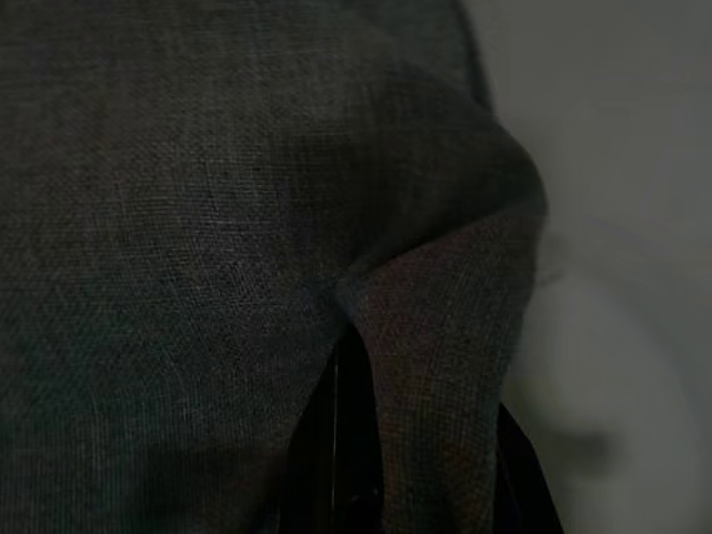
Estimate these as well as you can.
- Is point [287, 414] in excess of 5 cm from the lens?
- yes
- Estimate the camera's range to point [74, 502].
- 8.8 cm
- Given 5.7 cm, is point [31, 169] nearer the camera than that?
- no
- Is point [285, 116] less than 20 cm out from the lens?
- yes
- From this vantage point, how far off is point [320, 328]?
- 9.7 cm
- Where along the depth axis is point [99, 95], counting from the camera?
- 9.1 cm
